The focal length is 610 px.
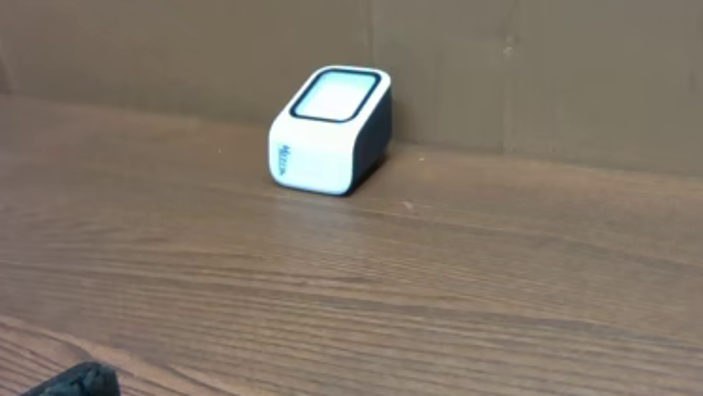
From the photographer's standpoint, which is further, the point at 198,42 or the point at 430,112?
the point at 198,42

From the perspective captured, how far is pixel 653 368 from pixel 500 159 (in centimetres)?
31.8

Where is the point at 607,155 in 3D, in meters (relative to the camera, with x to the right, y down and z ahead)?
(0.261, -0.043, 0.591)

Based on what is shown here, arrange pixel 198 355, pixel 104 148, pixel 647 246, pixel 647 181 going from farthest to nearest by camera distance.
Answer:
1. pixel 104 148
2. pixel 647 181
3. pixel 647 246
4. pixel 198 355

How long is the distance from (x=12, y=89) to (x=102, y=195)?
54.1 cm

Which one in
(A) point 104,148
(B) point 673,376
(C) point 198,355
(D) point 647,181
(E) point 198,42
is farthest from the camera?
(E) point 198,42

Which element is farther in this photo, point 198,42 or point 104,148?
point 198,42

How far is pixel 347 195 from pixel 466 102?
17.0 centimetres

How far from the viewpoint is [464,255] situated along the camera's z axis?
472 millimetres

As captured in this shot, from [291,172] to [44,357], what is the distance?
0.831ft

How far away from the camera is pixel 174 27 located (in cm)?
79.4

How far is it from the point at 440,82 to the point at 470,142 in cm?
7.4

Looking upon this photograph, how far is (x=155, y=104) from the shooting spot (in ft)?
2.874

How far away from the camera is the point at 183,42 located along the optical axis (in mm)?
798

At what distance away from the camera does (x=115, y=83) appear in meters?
0.901

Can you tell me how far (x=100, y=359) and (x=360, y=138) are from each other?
0.276 metres

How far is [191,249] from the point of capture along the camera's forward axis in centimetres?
51.3

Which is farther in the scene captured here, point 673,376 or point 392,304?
point 392,304

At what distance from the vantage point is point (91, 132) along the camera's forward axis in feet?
2.563

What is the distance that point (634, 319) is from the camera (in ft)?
1.261

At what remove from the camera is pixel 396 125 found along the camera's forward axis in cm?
69.1

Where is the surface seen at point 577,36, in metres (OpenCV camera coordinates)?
(0.216, -0.154, 0.554)

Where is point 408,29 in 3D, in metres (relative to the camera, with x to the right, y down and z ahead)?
(0.061, -0.177, 0.634)
